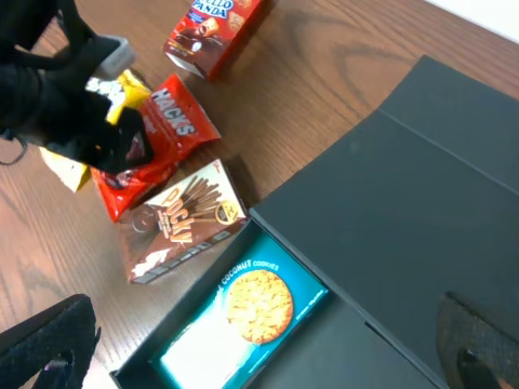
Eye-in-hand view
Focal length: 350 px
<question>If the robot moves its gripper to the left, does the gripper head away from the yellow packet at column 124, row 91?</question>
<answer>no</answer>
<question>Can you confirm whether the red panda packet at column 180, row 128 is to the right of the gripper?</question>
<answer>no</answer>
